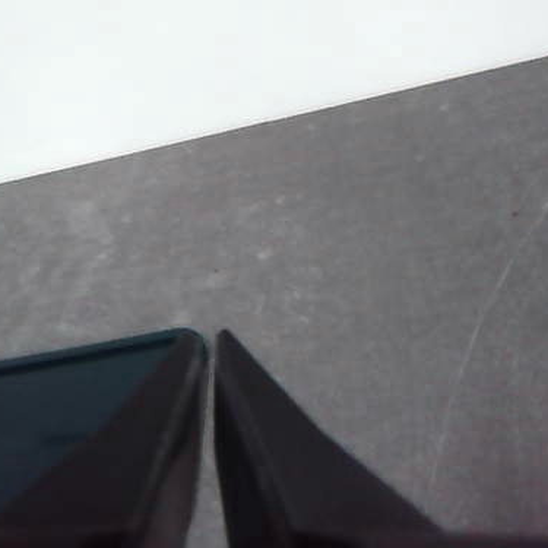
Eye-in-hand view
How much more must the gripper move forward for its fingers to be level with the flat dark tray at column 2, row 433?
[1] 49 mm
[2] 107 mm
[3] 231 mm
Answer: 3
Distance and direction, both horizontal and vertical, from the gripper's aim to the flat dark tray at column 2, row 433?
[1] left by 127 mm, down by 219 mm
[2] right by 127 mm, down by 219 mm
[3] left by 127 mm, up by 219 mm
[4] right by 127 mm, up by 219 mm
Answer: 1
